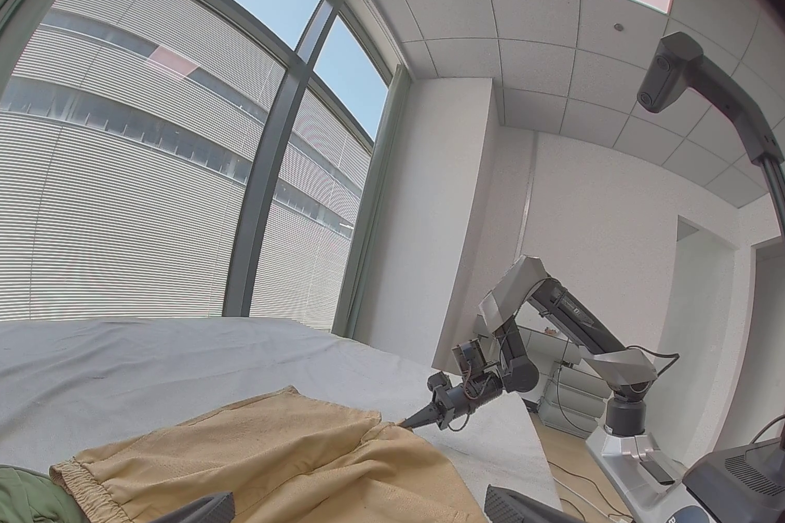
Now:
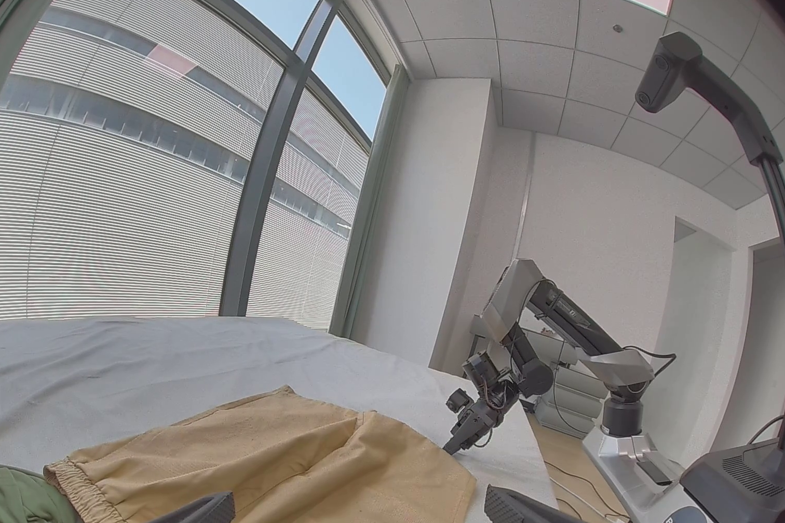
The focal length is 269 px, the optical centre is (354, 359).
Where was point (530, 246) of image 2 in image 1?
[533, 244]
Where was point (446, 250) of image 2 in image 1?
[449, 250]
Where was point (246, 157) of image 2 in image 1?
[248, 158]
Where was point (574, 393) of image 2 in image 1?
[578, 393]
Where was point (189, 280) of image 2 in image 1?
[192, 283]
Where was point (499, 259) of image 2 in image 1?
[502, 257]
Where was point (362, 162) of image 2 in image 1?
[364, 162]
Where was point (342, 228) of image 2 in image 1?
[345, 228]
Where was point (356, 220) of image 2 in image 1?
[359, 220]
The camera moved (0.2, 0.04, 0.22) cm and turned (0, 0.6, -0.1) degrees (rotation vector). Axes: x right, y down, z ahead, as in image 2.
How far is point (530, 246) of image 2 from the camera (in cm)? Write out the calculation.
Same point in image 1: (533, 244)
Lens distortion: too large to triangulate
Estimated depth ≈ 230.5 cm
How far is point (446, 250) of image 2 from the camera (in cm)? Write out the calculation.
Same point in image 1: (449, 250)
Lens distortion: too large to triangulate
Estimated depth ≈ 197.7 cm
